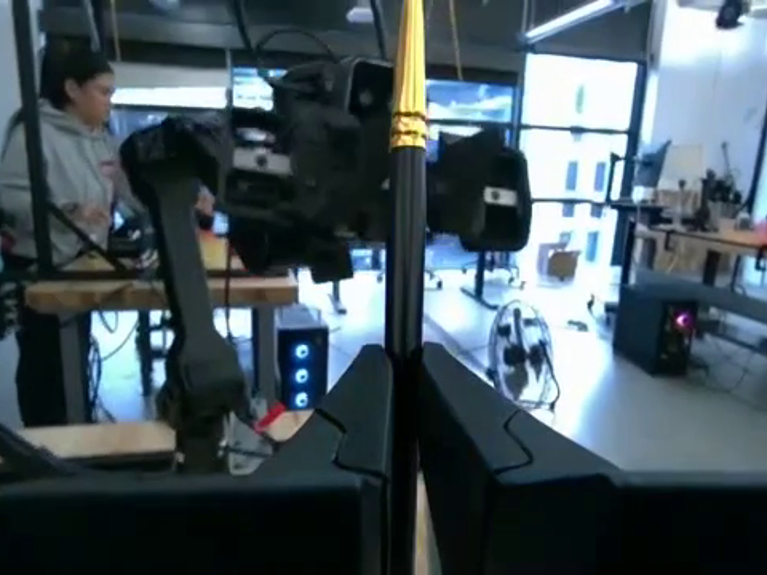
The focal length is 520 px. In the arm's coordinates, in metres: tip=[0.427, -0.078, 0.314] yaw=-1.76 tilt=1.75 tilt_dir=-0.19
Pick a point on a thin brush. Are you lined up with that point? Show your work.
Thin brush: at (409, 146)
Spot straight below the gripper: (412, 371)
Gap right in the picture ≈ -0.001 m
Gap up in the picture ≈ 0.004 m
Picture right, in the arm's axes = (cos(yaw), sin(yaw)) = (cos(-1.76), sin(-1.76)) = (-0.188, -0.982)
Picture up, in the arm's axes = (-sin(yaw), cos(yaw)) = (0.982, -0.188)
Move = gap right · picture right + gap up · picture up = -0.001 · (-0.188, -0.982) + 0.004 · (0.982, -0.188) = (0.004, 0.000) m
Goal = tip + move = (0.427, -0.078) + (0.004, 0.000) = (0.431, -0.078) m
Distance to move = √(0.004² + 0.000²) = 0.004 m
Lined up (within 0.02 m)? 0.004 < 0.02, so yes
